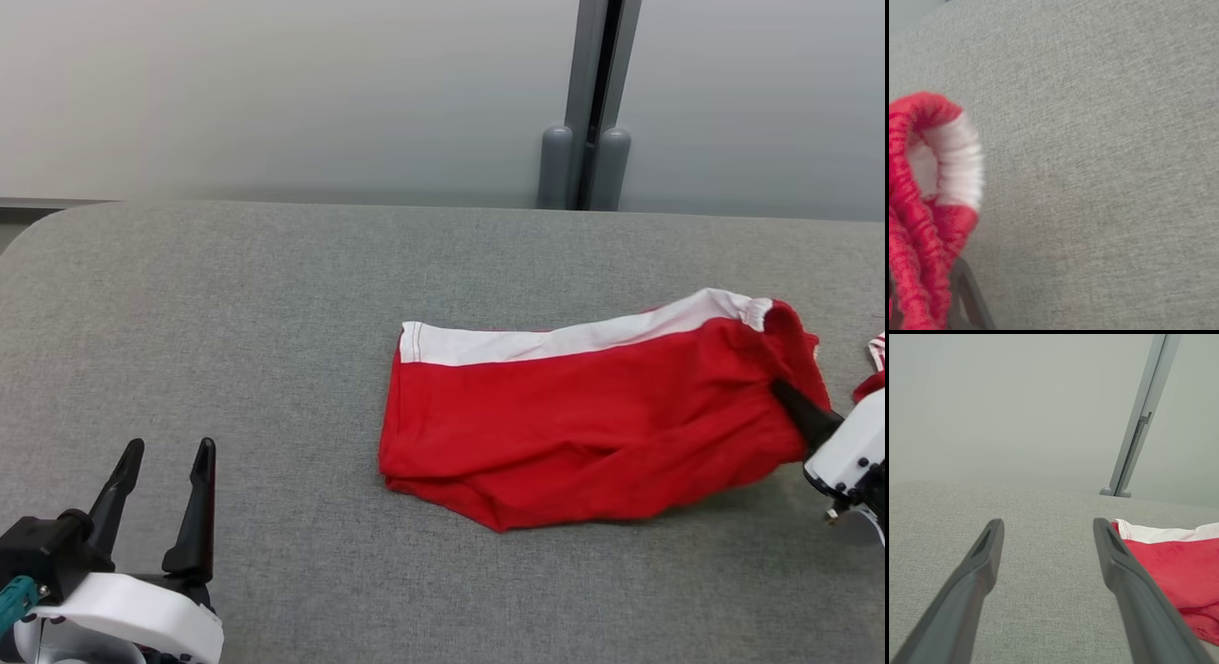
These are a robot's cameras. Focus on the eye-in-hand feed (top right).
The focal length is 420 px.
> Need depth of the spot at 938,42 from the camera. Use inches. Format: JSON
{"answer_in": 11.4}
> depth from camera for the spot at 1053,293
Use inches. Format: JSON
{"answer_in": 6.4}
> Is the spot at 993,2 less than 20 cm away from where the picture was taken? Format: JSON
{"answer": false}
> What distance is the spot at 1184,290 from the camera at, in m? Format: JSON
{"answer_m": 0.151}
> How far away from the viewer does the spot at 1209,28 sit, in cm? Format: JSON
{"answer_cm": 20.7}
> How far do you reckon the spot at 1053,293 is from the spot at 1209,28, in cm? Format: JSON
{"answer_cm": 12.7}
